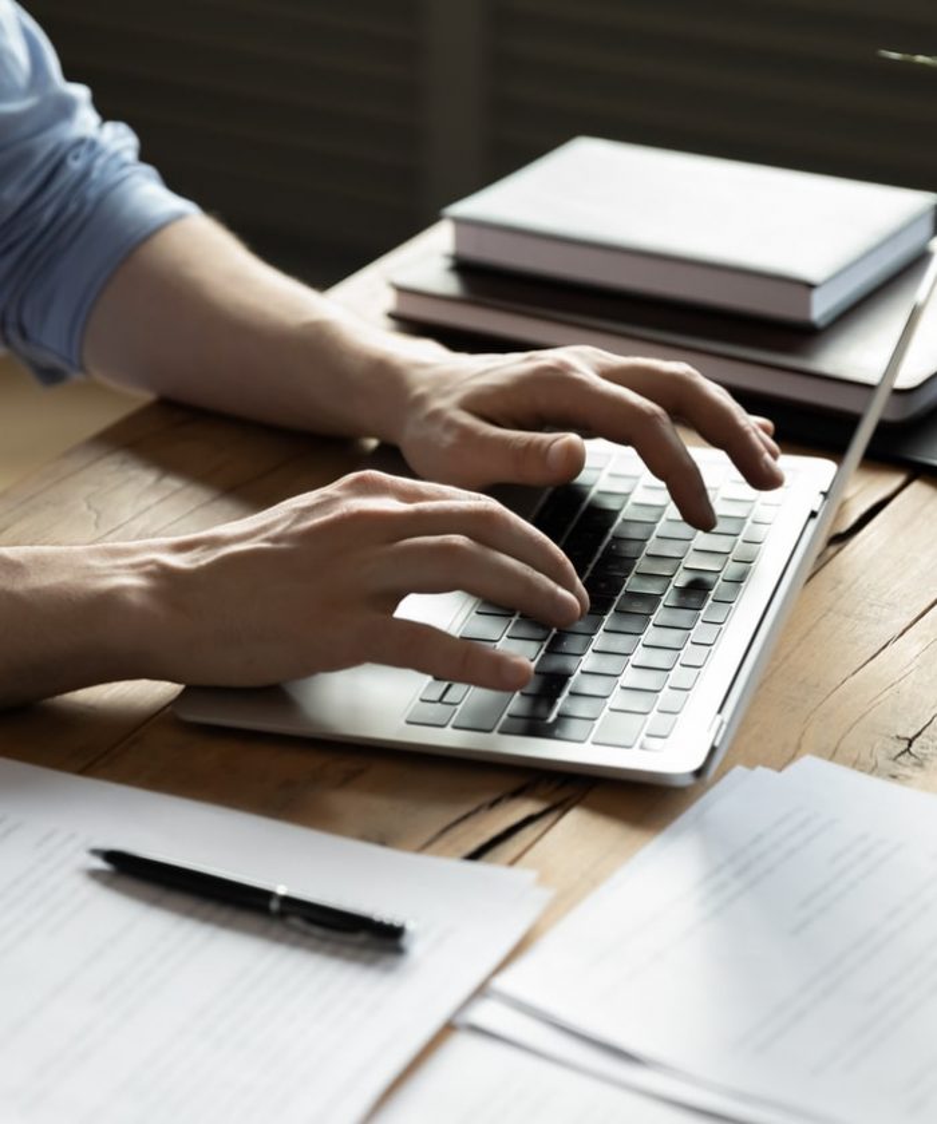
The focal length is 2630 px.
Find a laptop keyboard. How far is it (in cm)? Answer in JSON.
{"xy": [624, 616], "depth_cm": 113.4}
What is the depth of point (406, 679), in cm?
110.0
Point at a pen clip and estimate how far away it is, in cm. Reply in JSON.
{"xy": [348, 934], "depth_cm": 95.6}
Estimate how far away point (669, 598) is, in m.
1.150
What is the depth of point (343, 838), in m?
1.013
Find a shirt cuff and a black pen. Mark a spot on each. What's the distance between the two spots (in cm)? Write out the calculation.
Shirt cuff: at (94, 269), depth ≈ 145.9 cm
Black pen: at (263, 901), depth ≈ 96.8 cm
Difference across the image ≈ 31.6 cm
Depth difference = 145.9 - 96.8 = 49.1 cm
Total distance = √(difference across the image² + depth difference²) = √(31.6² + 49.1²) = 58.4 cm
